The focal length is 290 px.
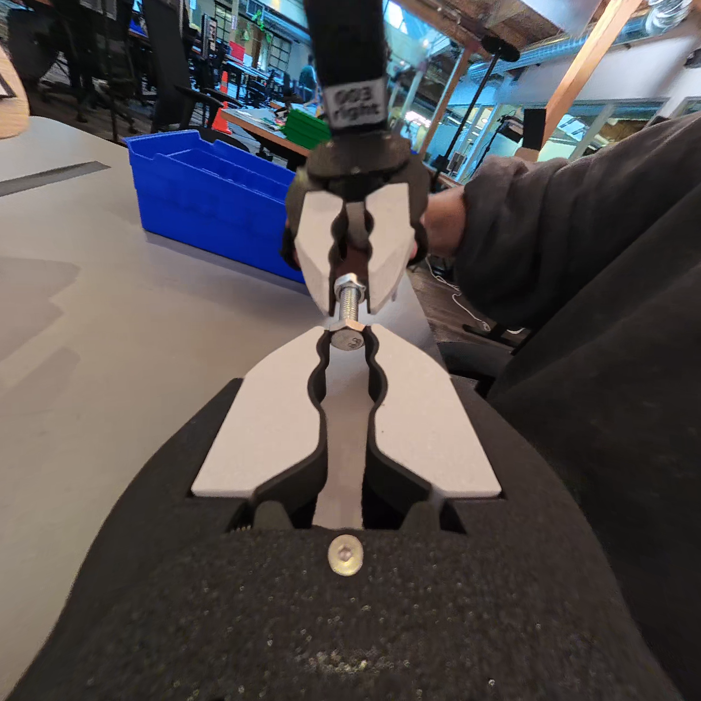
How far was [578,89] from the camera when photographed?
3.15m

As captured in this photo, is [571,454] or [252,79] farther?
[252,79]

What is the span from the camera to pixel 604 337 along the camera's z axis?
0.29 metres

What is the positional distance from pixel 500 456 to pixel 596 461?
28.4 centimetres

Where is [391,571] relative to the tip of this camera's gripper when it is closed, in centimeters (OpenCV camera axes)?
(0.8, 4.5, -9.6)

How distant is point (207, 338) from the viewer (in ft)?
0.97

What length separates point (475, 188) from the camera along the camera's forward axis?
0.35 meters

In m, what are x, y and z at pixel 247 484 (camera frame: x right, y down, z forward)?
(-0.022, 0.029, 0.064)

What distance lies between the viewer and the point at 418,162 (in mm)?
197

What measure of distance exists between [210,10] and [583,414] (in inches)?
311.96

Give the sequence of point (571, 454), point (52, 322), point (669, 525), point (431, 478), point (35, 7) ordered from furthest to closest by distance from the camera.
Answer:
point (35, 7) → point (571, 454) → point (52, 322) → point (669, 525) → point (431, 478)

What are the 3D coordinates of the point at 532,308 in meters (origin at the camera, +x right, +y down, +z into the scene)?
(0.246, -0.057, 0.397)

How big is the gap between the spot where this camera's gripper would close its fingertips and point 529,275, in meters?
0.34

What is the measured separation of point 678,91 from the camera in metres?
3.19

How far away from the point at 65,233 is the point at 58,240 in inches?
0.77

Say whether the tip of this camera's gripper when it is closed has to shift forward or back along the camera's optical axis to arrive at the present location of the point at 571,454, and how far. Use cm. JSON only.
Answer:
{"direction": "forward", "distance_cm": 14.4}

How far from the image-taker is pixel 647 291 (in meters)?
0.28

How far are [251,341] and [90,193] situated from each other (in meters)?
0.35

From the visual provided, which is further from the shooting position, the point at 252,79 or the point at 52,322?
the point at 252,79

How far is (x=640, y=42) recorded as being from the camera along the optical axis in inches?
139.13

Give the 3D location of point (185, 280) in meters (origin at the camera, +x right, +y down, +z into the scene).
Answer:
(-0.197, -0.083, 0.350)

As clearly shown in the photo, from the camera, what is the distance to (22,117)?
231mm

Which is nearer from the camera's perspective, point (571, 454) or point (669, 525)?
point (669, 525)

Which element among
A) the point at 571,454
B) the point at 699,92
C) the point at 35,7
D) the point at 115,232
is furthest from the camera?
the point at 699,92

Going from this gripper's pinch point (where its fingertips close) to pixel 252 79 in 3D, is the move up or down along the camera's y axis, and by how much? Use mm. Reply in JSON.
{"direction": "up", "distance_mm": 4491}

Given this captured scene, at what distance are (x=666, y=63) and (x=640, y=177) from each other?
17.542 feet

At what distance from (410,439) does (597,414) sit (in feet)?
0.98
